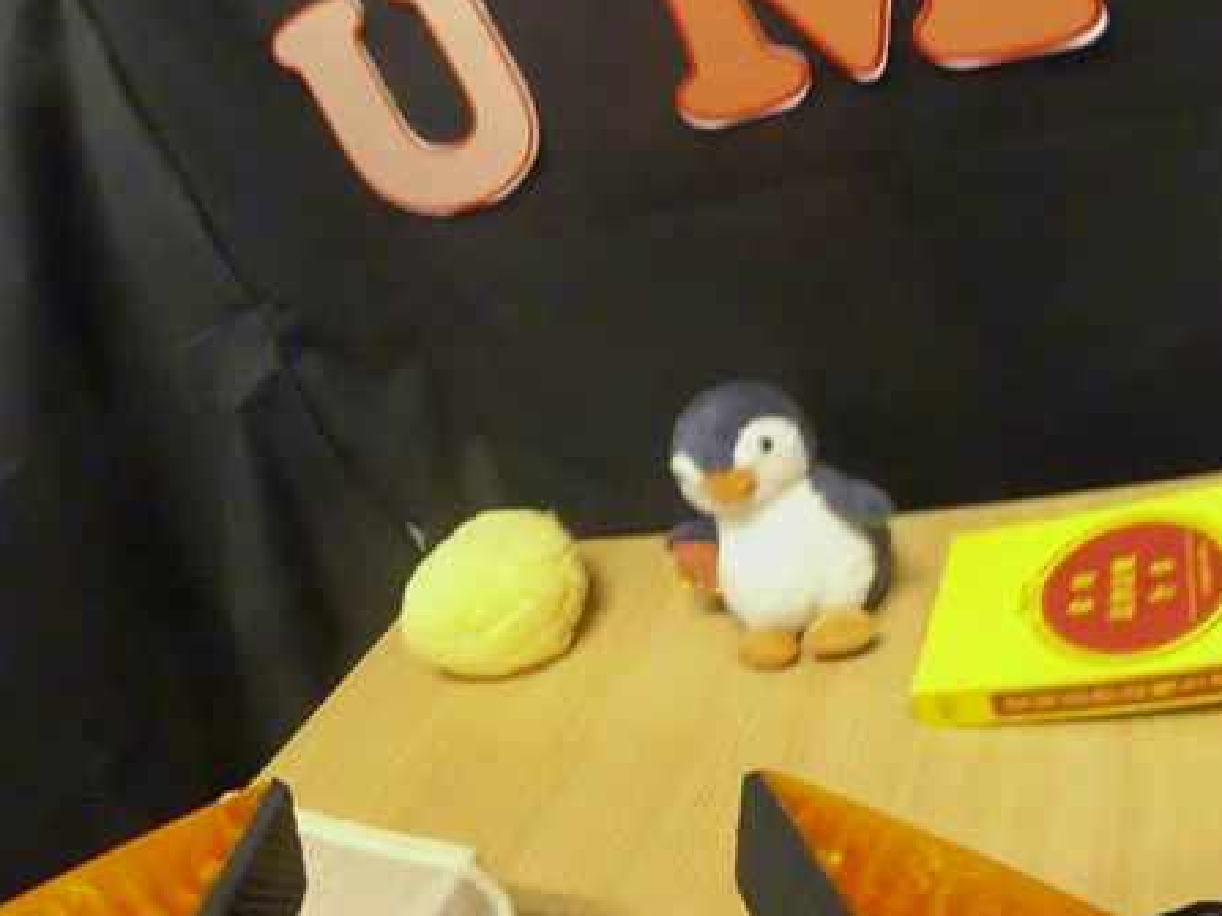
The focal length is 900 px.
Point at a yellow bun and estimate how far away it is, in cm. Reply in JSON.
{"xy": [493, 591], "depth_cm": 73.2}
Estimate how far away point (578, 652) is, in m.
0.76
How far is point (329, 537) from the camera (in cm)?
126.5
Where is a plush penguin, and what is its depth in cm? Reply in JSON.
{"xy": [785, 545], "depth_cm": 62.7}
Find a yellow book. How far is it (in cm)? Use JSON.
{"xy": [1138, 605], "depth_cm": 44.9}
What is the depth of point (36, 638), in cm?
94.9
